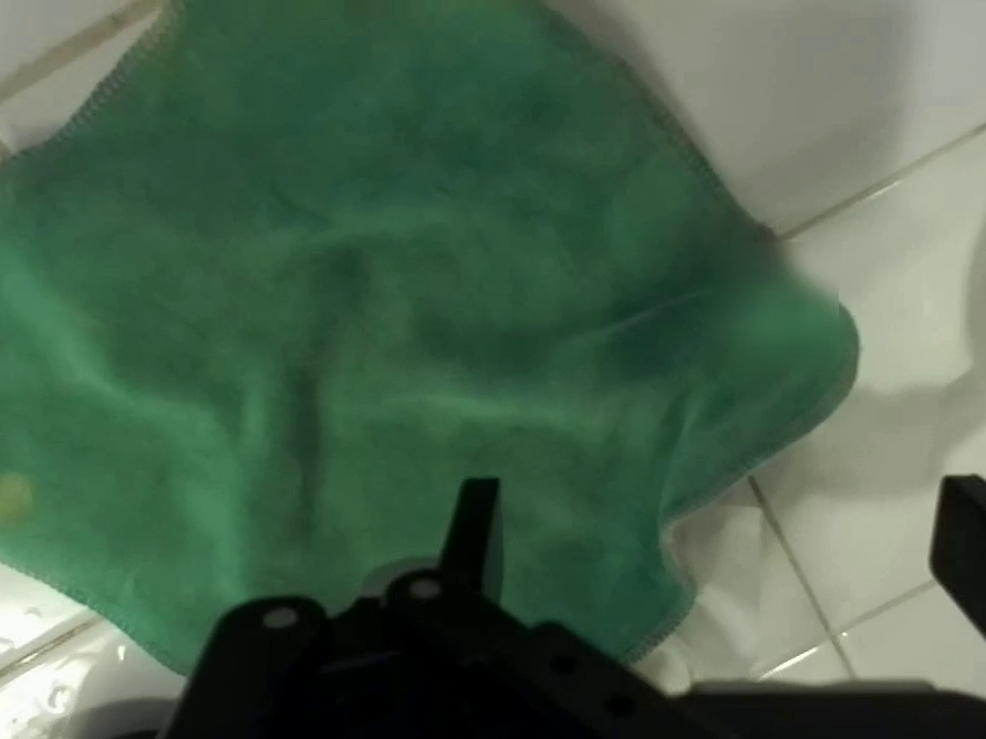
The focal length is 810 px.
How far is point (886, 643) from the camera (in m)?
0.250
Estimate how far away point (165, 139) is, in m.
0.180
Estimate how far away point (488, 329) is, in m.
0.204
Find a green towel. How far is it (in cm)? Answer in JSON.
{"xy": [367, 269], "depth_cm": 19.6}
